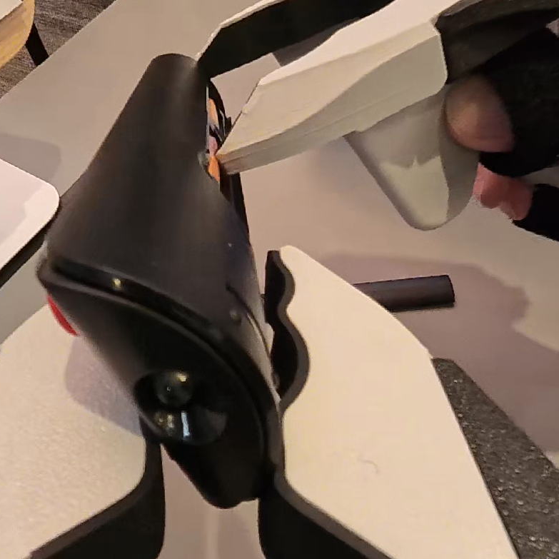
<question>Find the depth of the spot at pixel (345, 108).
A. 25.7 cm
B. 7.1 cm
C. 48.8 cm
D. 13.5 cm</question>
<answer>D</answer>
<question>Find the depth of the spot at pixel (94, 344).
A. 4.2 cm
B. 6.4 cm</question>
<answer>B</answer>
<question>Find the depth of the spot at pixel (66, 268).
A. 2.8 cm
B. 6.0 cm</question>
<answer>B</answer>
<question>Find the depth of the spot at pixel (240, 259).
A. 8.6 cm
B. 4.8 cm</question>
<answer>A</answer>
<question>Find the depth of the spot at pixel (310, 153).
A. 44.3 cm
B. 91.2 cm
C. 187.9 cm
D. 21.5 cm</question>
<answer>A</answer>
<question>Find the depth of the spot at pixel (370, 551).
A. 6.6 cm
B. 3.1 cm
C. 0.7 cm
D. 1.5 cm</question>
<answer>A</answer>
